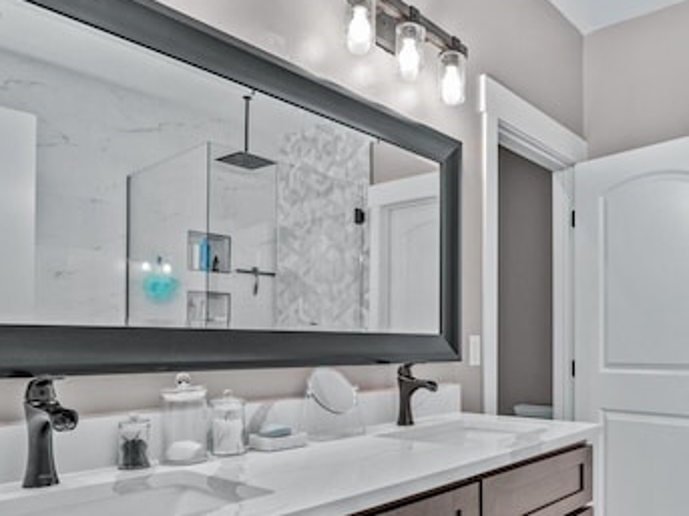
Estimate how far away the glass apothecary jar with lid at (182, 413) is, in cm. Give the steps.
Opposite edges: (184, 373), (186, 464)
Actual span ≈ 18.8 cm
Span in pixels = √((186 - 184)² + (464 - 373)²) = 91 px
Focal length ≈ 610 px
Depth = focal length · actual span / span in pixels = 610 · 18.8 / 91 = 126.0 cm
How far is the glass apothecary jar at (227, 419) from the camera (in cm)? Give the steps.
Opposite edges: (228, 389), (227, 456)
Actual span ≈ 14.2 cm
Span in pixels = √((228 - 227)² + (456 - 389)²) = 67 px
Depth = focal length · actual span / span in pixels = 610 · 14.2 / 67 = 129.3 cm
